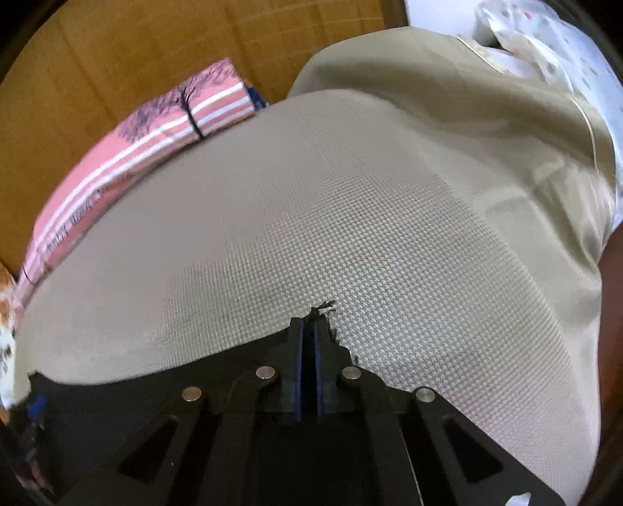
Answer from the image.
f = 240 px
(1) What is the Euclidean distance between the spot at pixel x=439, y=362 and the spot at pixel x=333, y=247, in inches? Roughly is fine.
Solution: ~4 inches
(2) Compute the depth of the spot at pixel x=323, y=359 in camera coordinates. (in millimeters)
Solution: ~89 millimeters
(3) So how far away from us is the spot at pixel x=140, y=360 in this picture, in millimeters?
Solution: ~156 millimeters
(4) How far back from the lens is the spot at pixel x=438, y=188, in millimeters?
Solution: ~170 millimeters
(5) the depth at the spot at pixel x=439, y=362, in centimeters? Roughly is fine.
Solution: ~11 centimeters
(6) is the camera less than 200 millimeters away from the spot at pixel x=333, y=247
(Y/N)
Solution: Y
